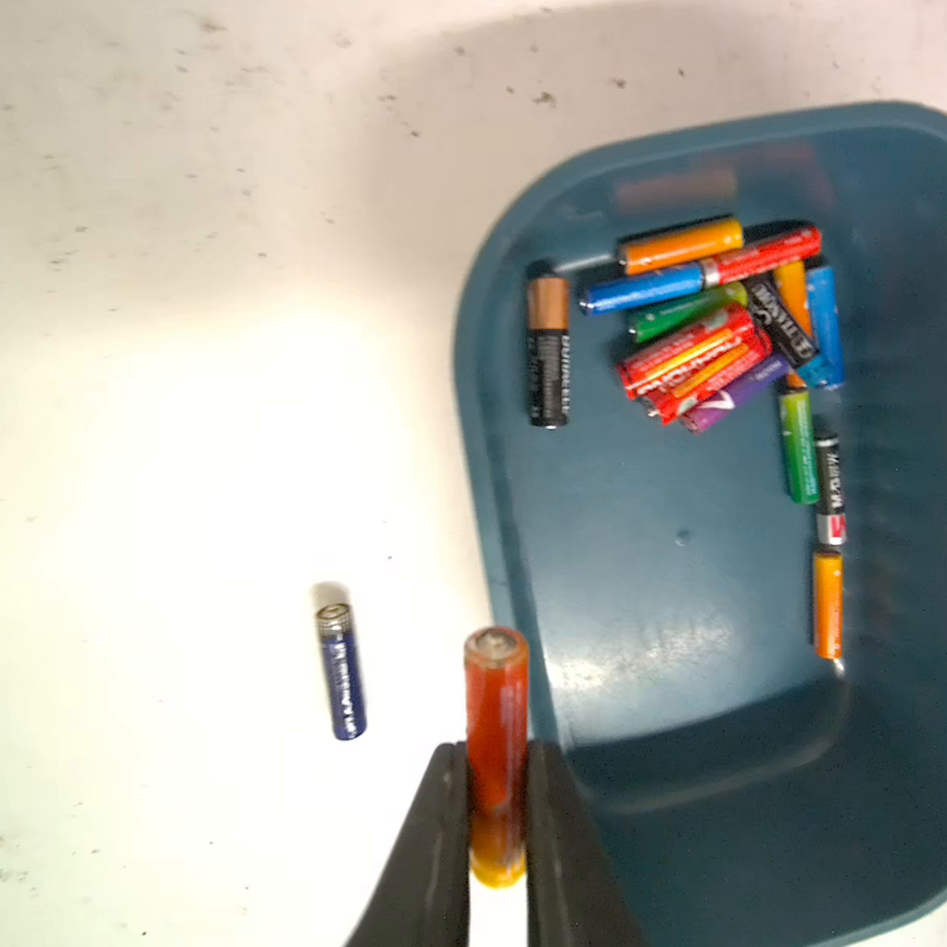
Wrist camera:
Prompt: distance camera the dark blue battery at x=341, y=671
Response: 19.7cm

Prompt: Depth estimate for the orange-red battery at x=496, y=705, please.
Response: 8.2cm

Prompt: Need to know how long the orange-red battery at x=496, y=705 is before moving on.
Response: 4.4cm

